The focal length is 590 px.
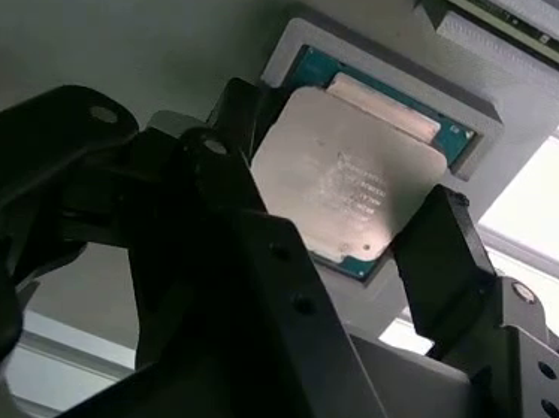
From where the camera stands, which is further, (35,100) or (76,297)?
(76,297)

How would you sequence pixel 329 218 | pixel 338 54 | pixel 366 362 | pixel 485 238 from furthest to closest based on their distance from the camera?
pixel 485 238 → pixel 329 218 → pixel 338 54 → pixel 366 362

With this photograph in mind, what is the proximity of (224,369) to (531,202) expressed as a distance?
0.128 m

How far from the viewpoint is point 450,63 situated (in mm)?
142

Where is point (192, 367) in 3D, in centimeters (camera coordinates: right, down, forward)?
(-1.1, 1.9, 7.3)

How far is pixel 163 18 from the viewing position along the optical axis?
0.143 meters

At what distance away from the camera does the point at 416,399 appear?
0.268 feet

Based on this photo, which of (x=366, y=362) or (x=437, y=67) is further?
(x=437, y=67)

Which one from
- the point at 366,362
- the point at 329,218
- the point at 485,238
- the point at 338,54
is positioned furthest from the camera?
the point at 485,238

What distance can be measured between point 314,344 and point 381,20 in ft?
0.303

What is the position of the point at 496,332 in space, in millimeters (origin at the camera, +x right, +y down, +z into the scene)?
(38, 21, 101)

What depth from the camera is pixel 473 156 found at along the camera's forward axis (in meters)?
0.143

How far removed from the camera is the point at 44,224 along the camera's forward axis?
96mm

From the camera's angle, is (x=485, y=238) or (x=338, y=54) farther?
(x=485, y=238)

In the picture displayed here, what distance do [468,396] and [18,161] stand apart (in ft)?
0.242

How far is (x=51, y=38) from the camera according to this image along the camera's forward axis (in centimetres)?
14.8

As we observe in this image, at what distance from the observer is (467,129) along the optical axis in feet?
0.462

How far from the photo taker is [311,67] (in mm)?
135

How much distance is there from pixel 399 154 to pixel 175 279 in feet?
0.223

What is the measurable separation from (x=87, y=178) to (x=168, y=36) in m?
0.060

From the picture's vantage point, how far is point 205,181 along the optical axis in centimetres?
10.0

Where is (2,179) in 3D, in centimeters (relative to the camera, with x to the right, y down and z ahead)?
(-3.7, -0.4, 8.0)

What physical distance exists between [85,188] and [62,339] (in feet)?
0.451
